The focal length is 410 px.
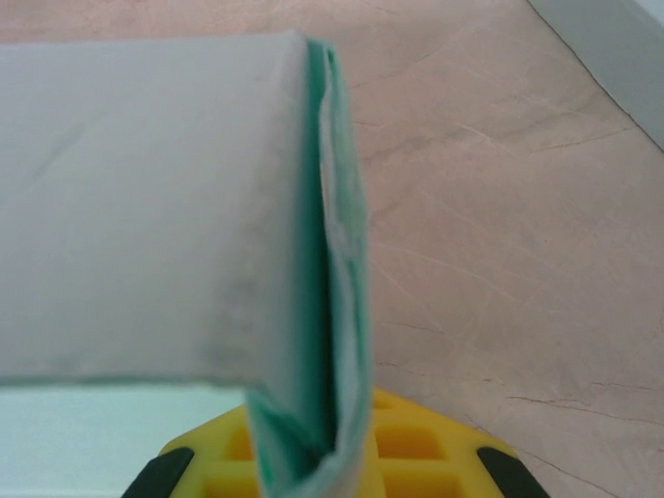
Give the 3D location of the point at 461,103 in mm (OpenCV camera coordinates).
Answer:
(60, -66, 181)

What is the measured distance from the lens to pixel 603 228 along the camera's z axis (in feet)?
0.490

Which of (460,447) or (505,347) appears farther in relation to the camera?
(505,347)

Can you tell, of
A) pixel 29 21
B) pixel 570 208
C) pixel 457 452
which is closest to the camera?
pixel 457 452

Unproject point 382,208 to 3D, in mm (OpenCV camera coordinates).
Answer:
(25, -19, 184)

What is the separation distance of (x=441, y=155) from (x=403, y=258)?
49 mm

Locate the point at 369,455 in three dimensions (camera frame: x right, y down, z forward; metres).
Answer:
(0.007, 0.031, 0.062)

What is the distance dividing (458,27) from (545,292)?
12.8 centimetres

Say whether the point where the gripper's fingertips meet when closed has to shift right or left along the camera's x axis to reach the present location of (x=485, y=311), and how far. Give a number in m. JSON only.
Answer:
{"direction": "right", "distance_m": 0.060}

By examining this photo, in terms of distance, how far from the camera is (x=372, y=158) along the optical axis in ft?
0.629

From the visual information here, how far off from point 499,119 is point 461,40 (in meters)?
0.046

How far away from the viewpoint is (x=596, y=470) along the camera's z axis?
134 mm

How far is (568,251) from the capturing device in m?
0.152

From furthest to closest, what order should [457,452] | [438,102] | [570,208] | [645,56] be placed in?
1. [438,102]
2. [570,208]
3. [645,56]
4. [457,452]

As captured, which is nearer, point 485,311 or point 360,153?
point 485,311

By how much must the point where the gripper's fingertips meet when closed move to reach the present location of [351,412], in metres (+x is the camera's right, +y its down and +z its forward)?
(0.003, -0.005, -0.018)

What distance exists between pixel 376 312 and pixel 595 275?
0.083 m

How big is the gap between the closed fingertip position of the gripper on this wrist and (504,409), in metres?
0.087

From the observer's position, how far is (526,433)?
144mm

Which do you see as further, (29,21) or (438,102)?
(29,21)

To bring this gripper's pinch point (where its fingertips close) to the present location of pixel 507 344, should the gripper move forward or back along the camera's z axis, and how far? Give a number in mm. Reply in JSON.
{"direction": "forward", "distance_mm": 60}

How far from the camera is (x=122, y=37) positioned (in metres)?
0.288

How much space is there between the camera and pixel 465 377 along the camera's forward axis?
0.511 ft

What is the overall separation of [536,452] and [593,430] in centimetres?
2.0

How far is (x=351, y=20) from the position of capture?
215 mm

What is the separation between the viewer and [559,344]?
0.480ft

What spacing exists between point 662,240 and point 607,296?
0.088 feet
